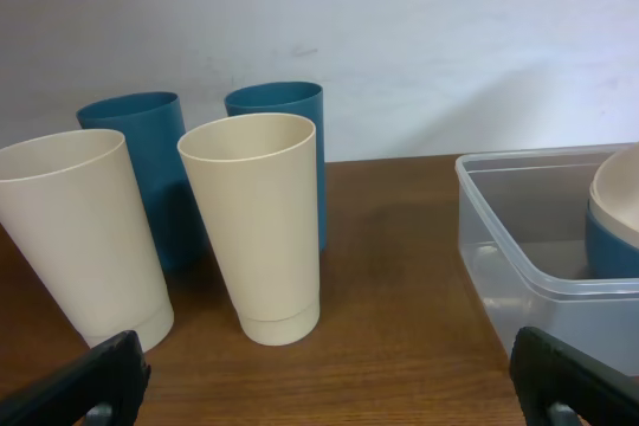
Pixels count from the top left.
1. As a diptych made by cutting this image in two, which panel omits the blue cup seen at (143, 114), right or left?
right
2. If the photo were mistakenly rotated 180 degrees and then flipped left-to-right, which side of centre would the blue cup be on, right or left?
left
